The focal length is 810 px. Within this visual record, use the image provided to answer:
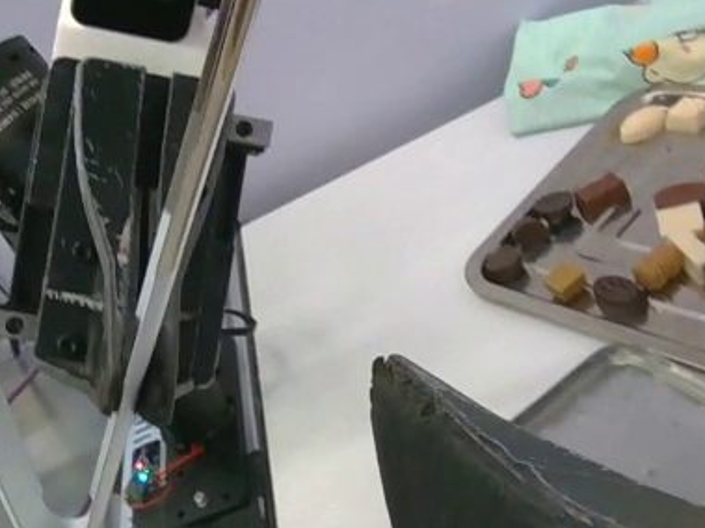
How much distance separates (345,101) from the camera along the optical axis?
0.870 m

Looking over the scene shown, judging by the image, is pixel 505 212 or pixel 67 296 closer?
pixel 67 296

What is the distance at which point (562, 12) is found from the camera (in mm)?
865

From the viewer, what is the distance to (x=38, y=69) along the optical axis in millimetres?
326

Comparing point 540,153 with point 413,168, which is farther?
point 413,168

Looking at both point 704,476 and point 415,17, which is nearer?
point 704,476

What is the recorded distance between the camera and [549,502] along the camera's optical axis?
8.6cm

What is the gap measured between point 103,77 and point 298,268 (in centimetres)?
55.1

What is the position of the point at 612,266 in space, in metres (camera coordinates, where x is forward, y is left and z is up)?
(0.627, -0.181, -0.002)

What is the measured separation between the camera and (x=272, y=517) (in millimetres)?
578

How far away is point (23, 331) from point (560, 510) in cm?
20.9

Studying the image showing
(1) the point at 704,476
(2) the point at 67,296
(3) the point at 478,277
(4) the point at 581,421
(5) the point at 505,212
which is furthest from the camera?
(5) the point at 505,212

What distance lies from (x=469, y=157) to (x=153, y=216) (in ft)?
1.993

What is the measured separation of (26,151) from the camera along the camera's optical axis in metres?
0.319

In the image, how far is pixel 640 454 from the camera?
0.506m

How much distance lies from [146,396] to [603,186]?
54.3cm

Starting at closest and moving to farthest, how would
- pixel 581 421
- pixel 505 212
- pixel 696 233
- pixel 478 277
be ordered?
pixel 581 421 < pixel 696 233 < pixel 478 277 < pixel 505 212

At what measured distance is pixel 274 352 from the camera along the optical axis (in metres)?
0.711

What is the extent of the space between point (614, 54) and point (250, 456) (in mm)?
474

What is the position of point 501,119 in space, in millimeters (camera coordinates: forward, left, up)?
(830, -138, 140)

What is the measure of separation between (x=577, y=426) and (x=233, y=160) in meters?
0.343

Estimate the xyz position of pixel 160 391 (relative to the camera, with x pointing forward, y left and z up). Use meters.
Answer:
(0.193, 0.047, -0.032)

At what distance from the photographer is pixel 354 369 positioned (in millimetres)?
656
